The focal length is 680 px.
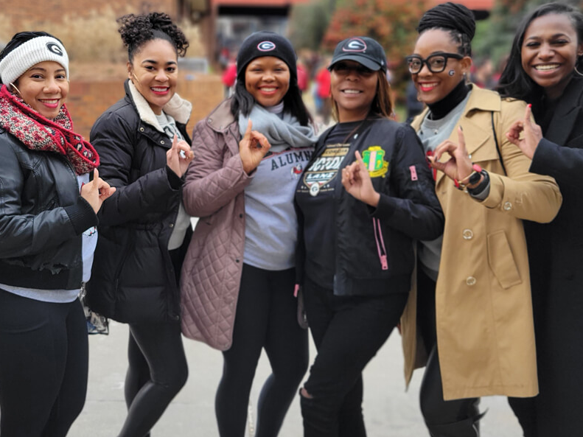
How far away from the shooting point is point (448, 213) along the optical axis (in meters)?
2.75

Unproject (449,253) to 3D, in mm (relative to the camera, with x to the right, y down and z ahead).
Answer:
(625, 137, 2737)

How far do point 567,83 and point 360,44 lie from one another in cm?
84

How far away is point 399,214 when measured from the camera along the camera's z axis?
270 cm

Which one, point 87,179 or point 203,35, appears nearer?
point 87,179

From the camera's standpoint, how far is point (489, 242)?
2.70 metres

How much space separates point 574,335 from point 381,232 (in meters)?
0.82

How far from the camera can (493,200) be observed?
253cm

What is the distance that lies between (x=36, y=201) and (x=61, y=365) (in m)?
0.60

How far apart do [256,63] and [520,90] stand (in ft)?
3.65

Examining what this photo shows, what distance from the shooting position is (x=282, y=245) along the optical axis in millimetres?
2960

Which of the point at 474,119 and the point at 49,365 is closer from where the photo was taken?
the point at 49,365

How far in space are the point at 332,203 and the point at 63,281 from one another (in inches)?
44.4

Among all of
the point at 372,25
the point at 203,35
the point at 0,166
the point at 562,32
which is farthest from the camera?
the point at 203,35

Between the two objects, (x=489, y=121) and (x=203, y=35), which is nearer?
(x=489, y=121)

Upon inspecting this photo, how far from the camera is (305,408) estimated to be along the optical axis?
9.52 feet

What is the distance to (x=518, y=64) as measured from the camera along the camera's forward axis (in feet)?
9.33

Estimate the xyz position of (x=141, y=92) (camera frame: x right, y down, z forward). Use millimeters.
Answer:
(-654, -551, 2953)

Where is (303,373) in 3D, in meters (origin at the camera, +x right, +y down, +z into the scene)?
(0.05, 0.71, 3.13)

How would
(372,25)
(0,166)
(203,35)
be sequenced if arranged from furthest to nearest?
(203,35)
(372,25)
(0,166)

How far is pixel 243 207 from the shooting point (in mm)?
2960

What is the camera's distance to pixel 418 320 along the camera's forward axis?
306 cm

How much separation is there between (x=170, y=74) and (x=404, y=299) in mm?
1404
